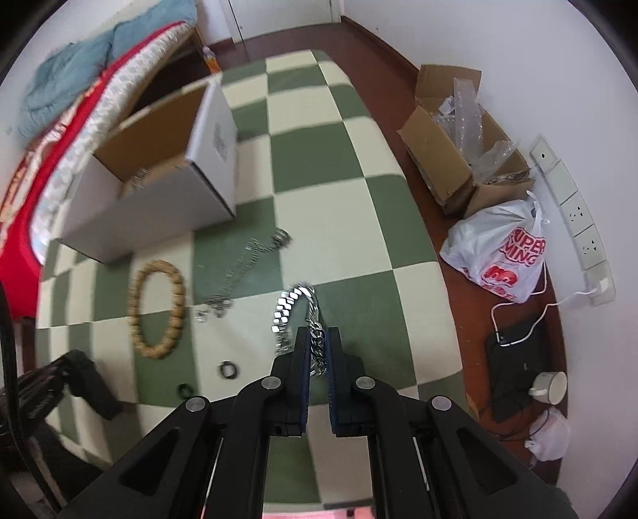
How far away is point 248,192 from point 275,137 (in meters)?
0.07

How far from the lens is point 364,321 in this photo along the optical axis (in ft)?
0.52

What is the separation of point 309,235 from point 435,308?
105 millimetres

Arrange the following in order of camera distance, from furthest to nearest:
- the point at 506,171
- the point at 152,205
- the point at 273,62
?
the point at 506,171
the point at 273,62
the point at 152,205

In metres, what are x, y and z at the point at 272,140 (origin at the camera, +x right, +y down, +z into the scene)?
(-0.044, -0.129, 0.216)

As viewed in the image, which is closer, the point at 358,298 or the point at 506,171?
the point at 358,298

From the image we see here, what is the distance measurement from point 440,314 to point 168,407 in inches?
8.67

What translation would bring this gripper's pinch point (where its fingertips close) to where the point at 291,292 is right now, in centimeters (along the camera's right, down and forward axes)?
(-1.9, -2.2, 3.8)

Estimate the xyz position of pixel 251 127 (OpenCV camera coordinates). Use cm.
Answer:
(-7.2, -15.6, 22.8)

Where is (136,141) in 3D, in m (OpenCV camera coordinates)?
(-0.204, -0.146, 0.192)

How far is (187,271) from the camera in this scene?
0.599 ft

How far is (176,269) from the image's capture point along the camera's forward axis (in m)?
0.18

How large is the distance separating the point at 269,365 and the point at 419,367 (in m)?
0.10

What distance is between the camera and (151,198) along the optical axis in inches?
5.55

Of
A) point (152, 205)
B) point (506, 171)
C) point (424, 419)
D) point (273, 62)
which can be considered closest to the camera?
point (424, 419)

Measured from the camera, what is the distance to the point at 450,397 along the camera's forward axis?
13.5cm

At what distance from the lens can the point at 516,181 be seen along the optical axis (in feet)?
1.40

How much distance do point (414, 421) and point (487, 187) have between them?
0.60 meters

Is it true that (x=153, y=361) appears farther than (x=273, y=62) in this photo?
No

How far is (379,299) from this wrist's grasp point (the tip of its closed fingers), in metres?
0.05

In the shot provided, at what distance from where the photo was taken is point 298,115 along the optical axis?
225 millimetres

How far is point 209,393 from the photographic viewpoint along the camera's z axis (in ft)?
0.50

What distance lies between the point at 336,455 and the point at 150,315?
0.605 feet

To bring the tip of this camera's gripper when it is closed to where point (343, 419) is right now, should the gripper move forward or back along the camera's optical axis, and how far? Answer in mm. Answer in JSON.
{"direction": "back", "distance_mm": 68}

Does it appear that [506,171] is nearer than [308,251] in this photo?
No

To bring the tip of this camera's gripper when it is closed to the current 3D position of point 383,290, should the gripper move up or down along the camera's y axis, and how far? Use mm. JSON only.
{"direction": "up", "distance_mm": 23}

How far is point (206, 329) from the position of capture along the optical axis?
16.6cm
